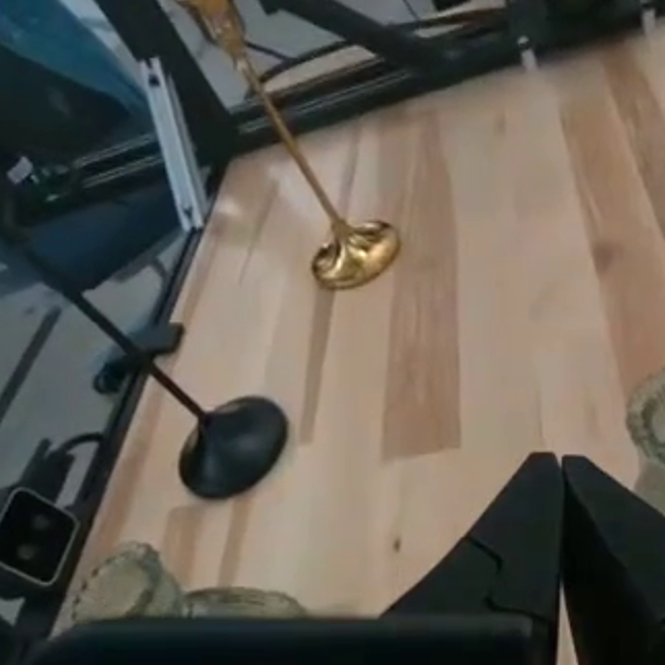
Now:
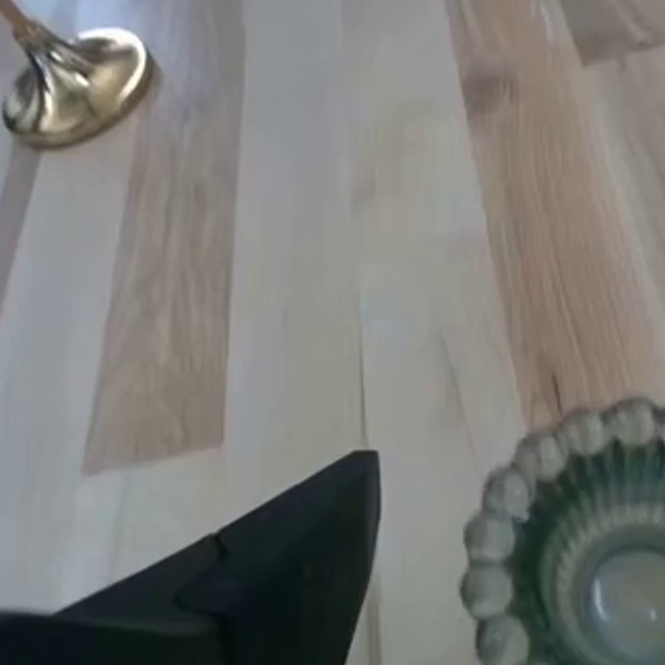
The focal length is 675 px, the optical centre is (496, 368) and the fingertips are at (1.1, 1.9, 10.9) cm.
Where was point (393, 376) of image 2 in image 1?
[557, 410]
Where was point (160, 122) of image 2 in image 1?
[406, 274]
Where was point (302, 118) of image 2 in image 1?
[495, 271]
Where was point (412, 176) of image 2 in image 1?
[563, 302]
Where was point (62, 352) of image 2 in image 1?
[362, 400]
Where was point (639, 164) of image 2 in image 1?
out of view
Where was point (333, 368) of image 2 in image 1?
[522, 406]
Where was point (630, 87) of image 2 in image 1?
out of view
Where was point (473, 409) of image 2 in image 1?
[605, 429]
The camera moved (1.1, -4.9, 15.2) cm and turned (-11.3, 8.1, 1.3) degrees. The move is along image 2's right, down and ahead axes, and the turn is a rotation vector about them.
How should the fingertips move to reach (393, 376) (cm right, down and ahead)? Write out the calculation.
Same point in image 1: (557, 410)
Lens distortion: small
With the camera's turn undone = (557, 410) rotated by (11.3, -8.1, -1.3) degrees = (461, 276)
Shift in y = 276 - 376 = -100 px
Pixels from centre = 276 - 368 = -92 px
Depth = (focal length * move down - pixels from centre * move ahead) / shift = (675 * (-4.9) - (-92) * 15.2) / (-100) = (-3307.5 - (-1398.4)) / (-100) = -1909.1 / (-100) = 19.1 cm
Right of the camera = (x - centre x) * depth / focal length = (393 - 496) * 19.1 / 675 = -2.9 cm
Down from the camera = (y - centre y) * depth / focal length = (376 - 368) * 19.1 / 675 = 0.2 cm
From the fingertips = (right, down, depth) - fingertips = (-2.9, 0.2, 19.1) - (1.1, 1.9, 10.9) = (-4.0, -1.7, 8.2) cm
Between the fingers? no
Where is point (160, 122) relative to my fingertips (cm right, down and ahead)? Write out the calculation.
Same point in image 1: (406, 274)
Lens distortion: small
With the camera's turn undone = (406, 274) rotated by (11.3, -8.1, -1.3) degrees = (295, 131)
Shift in x = 295 - 160 = 135 px
Pixels from centre = 295 - 496 = -201 px
Depth = (focal length * move right - pixels from centre * move ahead) / shift = (675 * 1.1 - (-201) * 15.2) / 135 = (742.5 - (-3055.2)) / 135 = 3797.7 / 135 = 28.1 cm
Right of the camera ≈ -14.2 cm
Down from the camera ≈ -10.3 cm
From the fingertips = (right, down, depth) - fingertips = (-14.2, -10.3, 28.1) - (1.1, 1.9, 10.9) = (-15.3, -12.2, 17.2) cm
Between the fingers? no
